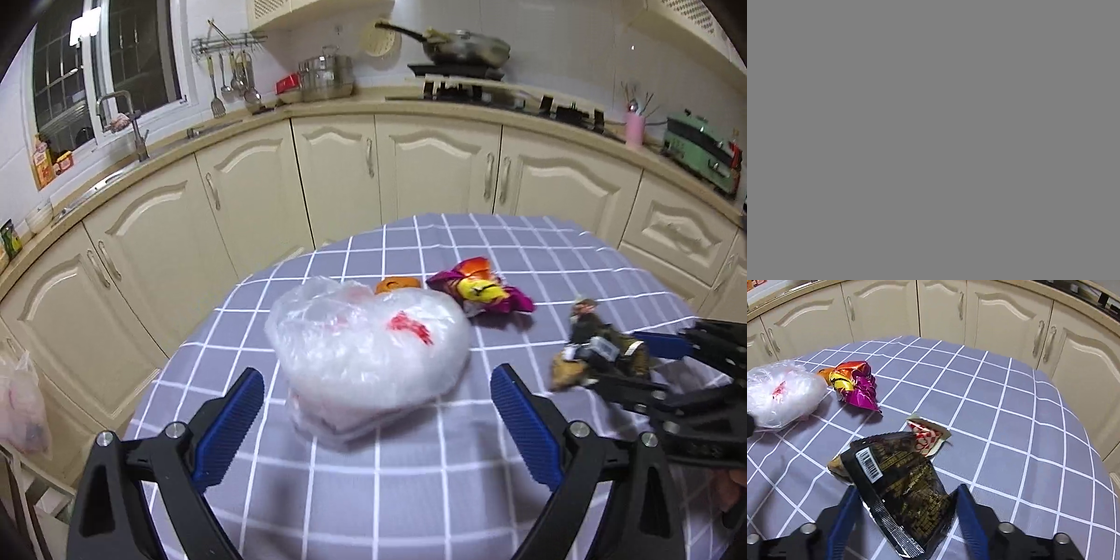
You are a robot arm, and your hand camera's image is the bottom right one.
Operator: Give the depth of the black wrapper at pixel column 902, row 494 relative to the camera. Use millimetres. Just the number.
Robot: 105
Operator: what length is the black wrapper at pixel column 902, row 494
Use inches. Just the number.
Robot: 2.8
